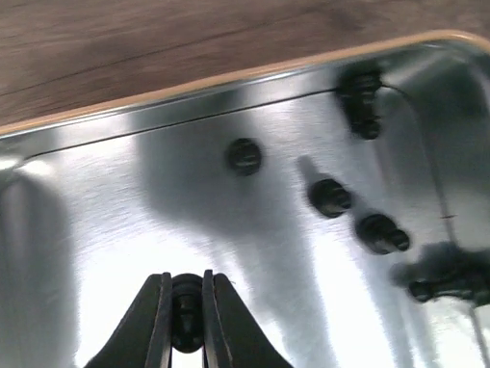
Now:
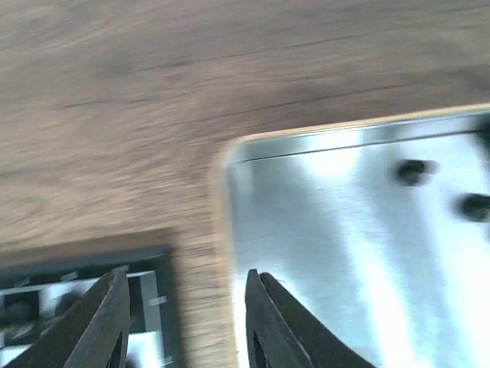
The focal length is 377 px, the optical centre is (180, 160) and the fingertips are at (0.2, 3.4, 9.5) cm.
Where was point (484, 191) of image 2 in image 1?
[344, 173]
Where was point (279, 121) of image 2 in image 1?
[79, 96]
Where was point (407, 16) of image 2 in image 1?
out of view
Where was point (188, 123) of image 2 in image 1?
out of view
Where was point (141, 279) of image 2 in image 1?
out of view
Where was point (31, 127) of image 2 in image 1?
out of view
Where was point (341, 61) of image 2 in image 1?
[159, 2]
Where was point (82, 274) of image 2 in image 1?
out of view
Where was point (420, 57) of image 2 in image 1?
out of view
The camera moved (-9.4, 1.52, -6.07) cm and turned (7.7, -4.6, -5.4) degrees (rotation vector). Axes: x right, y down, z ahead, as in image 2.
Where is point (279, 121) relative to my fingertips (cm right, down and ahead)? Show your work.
Match in image 1: (79, 96)
Lens distortion: small
Without the rotation = (79, 96) rotated by (-7.7, 4.6, 5.4) degrees = (116, 140)
Shift in x = 116 - 279 = -163 px
Pixels from centre = 116 - 180 = -64 px
Depth = (focal length * move right - pixels from centre * move ahead) / shift = (377 * (-9.4) - (-64) * (-6.07)) / (-163) = (-3543.8 - 388.48) / (-163) = -3932.28 / (-163) = 24.1 cm
Right of the camera = (x - centre x) * depth / focal length = (279 - 180) * 24.1 / 377 = 6.3 cm
Down from the camera = (y - centre y) * depth / focal length = (121 - 160) * 24.1 / 377 = -2.5 cm
From the fingertips = (right, down, depth) - fingertips = (6.3, -2.5, 24.1) - (0.2, 3.4, 9.5) = (6.1, -5.9, 14.6) cm
Between the fingers? no
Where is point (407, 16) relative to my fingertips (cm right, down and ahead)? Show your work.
Match in image 1: out of view, so can't triangulate
Depth by eye: about 24.2 cm
Right of the camera: about 14.8 cm
Down from the camera: about -9.4 cm
From the fingertips = (right, down, depth) - fingertips = (14.8, -9.4, 24.2) - (0.2, 3.4, 9.5) = (14.6, -12.8, 14.7) cm
Between the fingers? no
